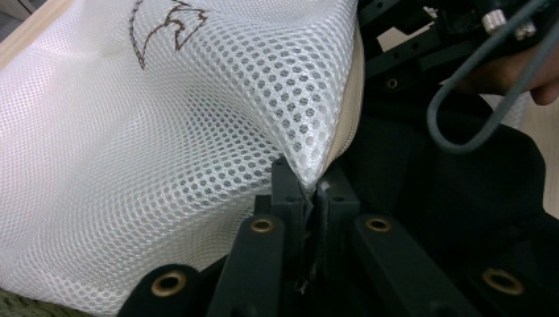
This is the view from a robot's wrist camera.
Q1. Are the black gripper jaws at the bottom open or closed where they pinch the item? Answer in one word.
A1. Closed

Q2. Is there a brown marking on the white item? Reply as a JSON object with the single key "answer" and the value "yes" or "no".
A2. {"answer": "yes"}

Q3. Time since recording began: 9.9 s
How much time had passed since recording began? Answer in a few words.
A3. 9.9 s

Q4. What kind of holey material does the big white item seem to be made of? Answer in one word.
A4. Mesh

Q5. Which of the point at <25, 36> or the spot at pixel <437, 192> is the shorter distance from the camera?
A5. The spot at pixel <437, 192>.

